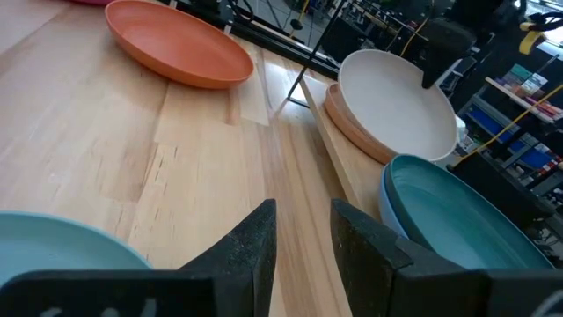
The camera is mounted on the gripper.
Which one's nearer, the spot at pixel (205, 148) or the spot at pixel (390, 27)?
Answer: the spot at pixel (205, 148)
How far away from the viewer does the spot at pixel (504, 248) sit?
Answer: roughly 30.1 cm
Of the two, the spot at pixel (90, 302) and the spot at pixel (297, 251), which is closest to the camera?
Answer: the spot at pixel (90, 302)
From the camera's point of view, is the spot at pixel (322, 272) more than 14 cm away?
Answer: yes
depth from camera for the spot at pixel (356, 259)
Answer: roughly 7.9 cm
